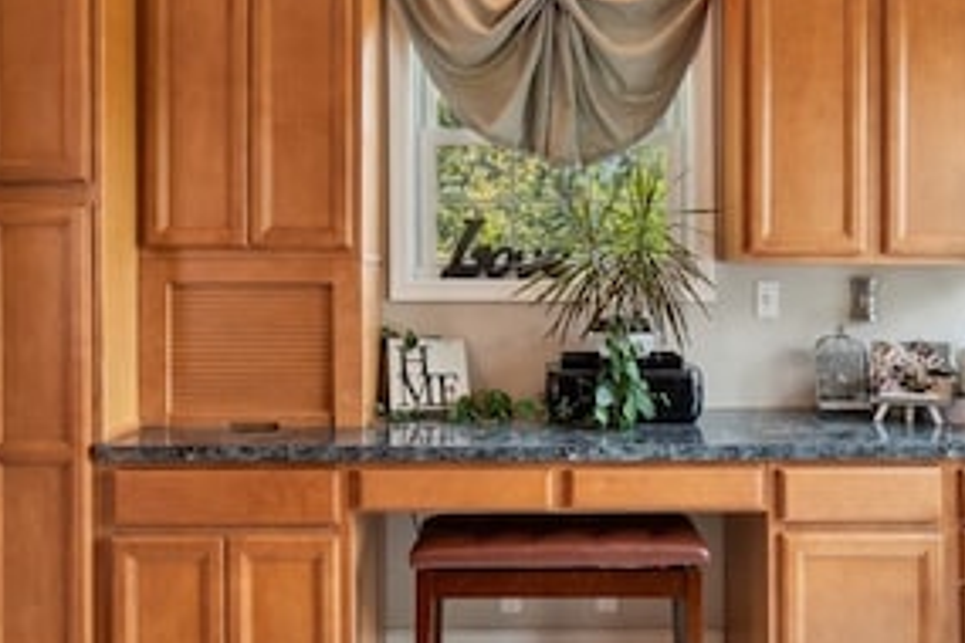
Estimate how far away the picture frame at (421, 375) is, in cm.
323.2
